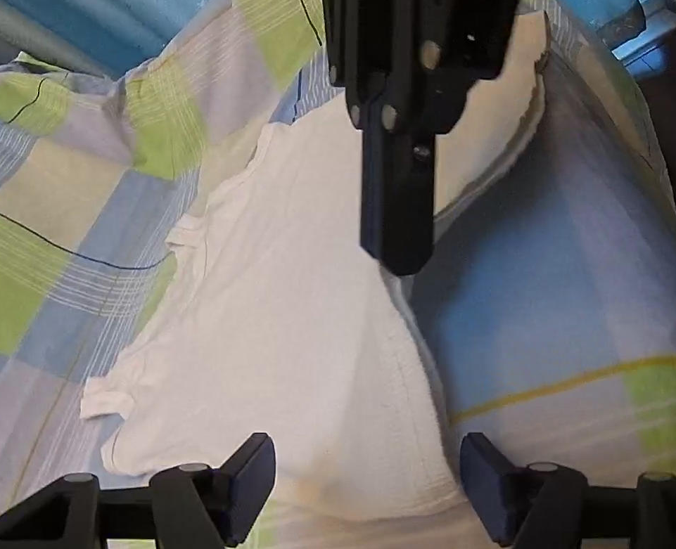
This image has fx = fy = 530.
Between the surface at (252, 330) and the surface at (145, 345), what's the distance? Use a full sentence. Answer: The 3D distance between the surface at (252, 330) and the surface at (145, 345) comes to 7.1 inches.
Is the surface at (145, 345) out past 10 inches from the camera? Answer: yes
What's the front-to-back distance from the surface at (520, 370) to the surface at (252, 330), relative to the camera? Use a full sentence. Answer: The extra depth of the surface at (252, 330) over the surface at (520, 370) is 5.3 inches.
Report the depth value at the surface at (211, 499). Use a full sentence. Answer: The estimated depth of the surface at (211, 499) from the camera is 4.0 inches.
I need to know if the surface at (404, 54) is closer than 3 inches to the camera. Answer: no
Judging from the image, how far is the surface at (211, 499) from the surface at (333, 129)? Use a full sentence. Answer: The surface at (211, 499) and the surface at (333, 129) sit about 13.5 inches from each other.
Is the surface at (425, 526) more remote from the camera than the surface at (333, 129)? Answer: no
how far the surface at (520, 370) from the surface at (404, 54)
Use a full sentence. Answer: As the crow flies, the surface at (520, 370) to the surface at (404, 54) is 4.3 inches.
